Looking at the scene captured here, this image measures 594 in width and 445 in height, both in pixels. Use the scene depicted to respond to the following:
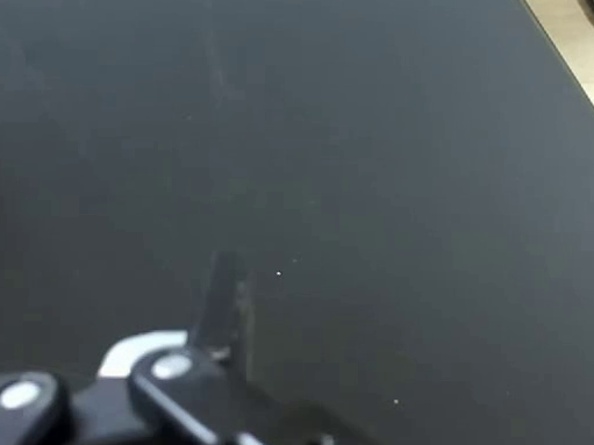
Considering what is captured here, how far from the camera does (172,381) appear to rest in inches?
4.45

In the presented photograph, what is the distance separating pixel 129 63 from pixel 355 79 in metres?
0.128

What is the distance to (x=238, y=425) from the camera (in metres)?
0.098

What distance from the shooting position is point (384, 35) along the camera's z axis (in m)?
0.479

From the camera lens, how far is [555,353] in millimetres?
557

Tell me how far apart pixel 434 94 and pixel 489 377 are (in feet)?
0.640

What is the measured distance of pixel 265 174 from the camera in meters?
0.506

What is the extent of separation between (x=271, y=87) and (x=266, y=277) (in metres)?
0.119

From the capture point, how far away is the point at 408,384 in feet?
1.838

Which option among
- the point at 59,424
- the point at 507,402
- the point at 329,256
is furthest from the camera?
the point at 507,402

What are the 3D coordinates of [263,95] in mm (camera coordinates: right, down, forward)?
(-19, -73, 488)

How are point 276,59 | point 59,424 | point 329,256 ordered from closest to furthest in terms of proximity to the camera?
point 59,424 → point 276,59 → point 329,256

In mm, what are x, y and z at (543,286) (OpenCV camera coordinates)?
(157, 40, 539)

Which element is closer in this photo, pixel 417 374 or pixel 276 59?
pixel 276 59

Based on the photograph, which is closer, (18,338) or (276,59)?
(276,59)

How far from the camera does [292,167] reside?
50.5 cm

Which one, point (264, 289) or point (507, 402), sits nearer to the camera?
point (264, 289)

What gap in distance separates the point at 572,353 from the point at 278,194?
22.3cm

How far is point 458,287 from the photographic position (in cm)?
53.7

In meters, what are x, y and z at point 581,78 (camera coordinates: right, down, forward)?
(0.423, -0.215, 1.246)

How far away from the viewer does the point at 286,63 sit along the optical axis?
0.482m

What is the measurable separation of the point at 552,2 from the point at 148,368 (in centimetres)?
120.6

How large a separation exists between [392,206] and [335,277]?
0.188 ft
